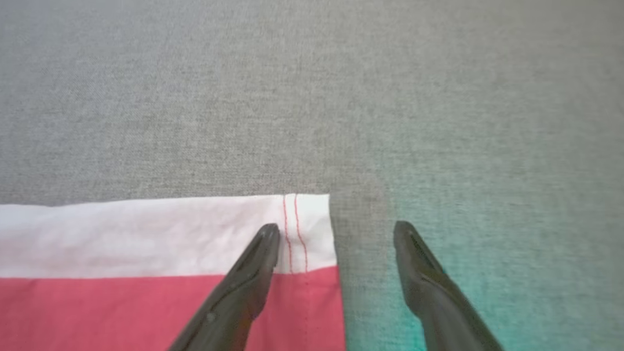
Question: Straight-line distance, the spot at pixel column 179, row 57 to the garment at column 134, row 302, in m?
Answer: 0.132

Question: Straight-line distance, the spot at pixel column 91, row 227 to the spot at pixel column 550, row 14, in m?
Answer: 0.277

Question: Straight-line distance, the spot at pixel column 480, row 91 to the spot at pixel column 215, row 251, in m?
Answer: 0.146

Question: Straight-line distance, the spot at pixel column 442, row 174 to the spot at pixel column 394, row 293, in m?
Answer: 0.056

Question: Tell me the distance from the viewpoint to the garment at column 134, row 302. Give it in m.
Answer: 0.097

Question: I'm checking: the spot at pixel column 550, row 14 further than 0.32 m from the camera? True or false?
Answer: false

Question: The spot at pixel column 215, row 251 is how far from the camera, in m?
Answer: 0.105

